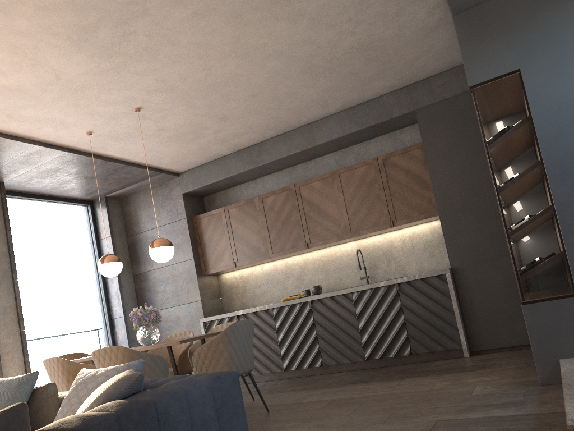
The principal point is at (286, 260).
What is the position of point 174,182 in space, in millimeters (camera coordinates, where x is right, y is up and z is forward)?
(-1623, 1137, 7148)

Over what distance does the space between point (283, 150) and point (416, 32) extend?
2.32m

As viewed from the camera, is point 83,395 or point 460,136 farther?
point 460,136

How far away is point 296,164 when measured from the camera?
6727 millimetres

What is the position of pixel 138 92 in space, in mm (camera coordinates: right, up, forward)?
(-1360, 1544, 4539)

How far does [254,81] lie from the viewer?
4.77 m

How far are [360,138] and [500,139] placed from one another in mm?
2781

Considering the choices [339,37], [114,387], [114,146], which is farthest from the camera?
[114,146]

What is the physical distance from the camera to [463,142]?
5275 mm

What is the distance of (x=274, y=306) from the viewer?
6.26m

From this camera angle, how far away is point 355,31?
166 inches

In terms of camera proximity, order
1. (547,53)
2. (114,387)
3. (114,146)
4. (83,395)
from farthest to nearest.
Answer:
1. (114,146)
2. (547,53)
3. (83,395)
4. (114,387)

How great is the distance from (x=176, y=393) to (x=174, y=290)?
194 inches

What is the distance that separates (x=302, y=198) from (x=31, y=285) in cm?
365

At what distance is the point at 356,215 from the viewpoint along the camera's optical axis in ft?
19.7

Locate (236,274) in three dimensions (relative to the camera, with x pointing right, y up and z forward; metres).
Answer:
(-0.73, -0.20, 7.24)

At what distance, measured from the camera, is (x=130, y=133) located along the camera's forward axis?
542 centimetres

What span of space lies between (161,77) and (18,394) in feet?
9.26

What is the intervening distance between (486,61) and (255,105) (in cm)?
249

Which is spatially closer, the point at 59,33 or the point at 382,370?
the point at 59,33

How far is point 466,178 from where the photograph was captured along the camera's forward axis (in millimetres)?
5266

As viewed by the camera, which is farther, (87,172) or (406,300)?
(87,172)

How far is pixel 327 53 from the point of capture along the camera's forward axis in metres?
4.50
